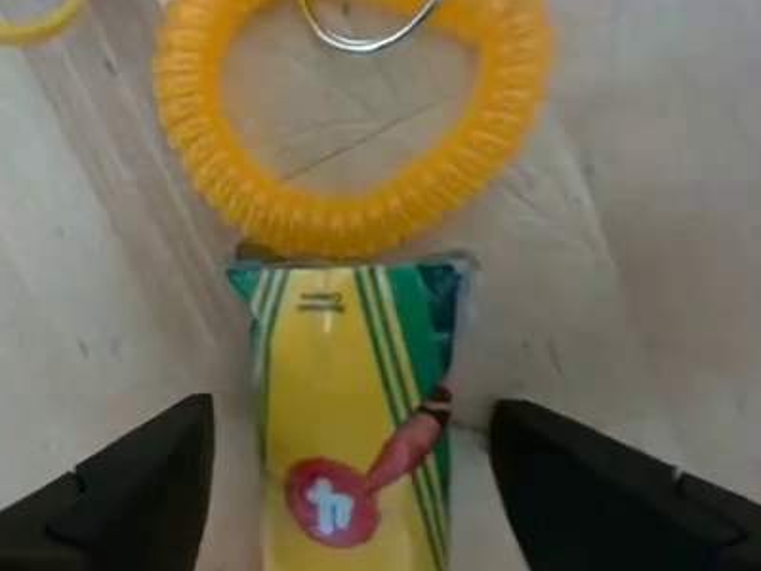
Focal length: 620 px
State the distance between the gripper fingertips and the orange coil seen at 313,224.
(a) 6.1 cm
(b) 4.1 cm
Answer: (b) 4.1 cm
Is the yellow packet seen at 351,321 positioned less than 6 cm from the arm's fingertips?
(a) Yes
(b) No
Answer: (a) Yes
